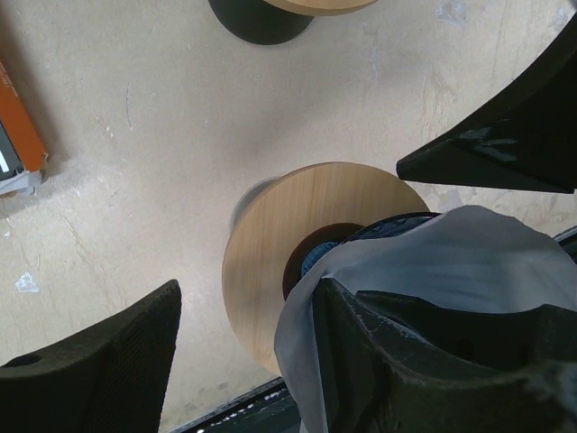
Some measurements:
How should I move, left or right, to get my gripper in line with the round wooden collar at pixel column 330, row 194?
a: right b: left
a
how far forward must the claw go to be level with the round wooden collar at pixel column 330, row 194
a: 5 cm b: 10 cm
a
